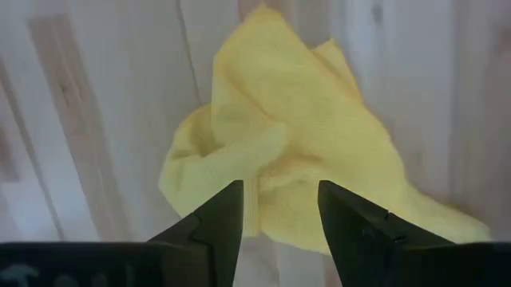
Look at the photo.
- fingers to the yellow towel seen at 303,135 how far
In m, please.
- The gap is 0.103 m.
